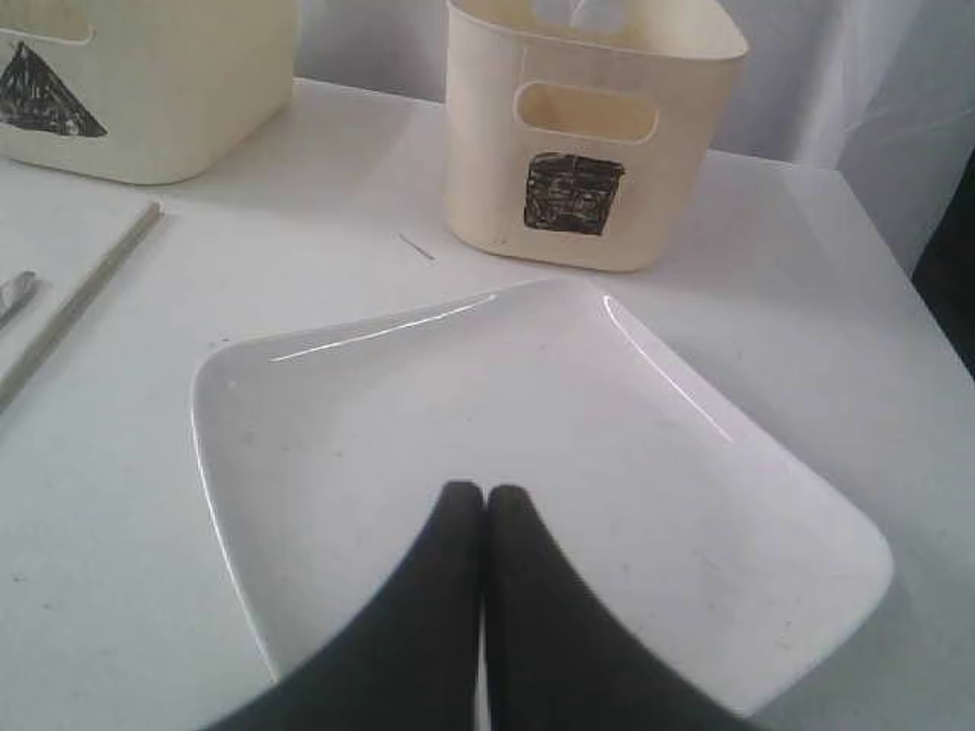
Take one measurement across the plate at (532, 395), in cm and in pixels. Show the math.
Physical size ≈ 28.9 cm
Opposite edges: (198, 453), (863, 514)
Size in pixels = sqrt((863 - 198)^2 + (514 - 453)^2) = 668 px
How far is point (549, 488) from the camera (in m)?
0.333
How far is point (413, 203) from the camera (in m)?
0.533
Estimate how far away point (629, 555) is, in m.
0.310
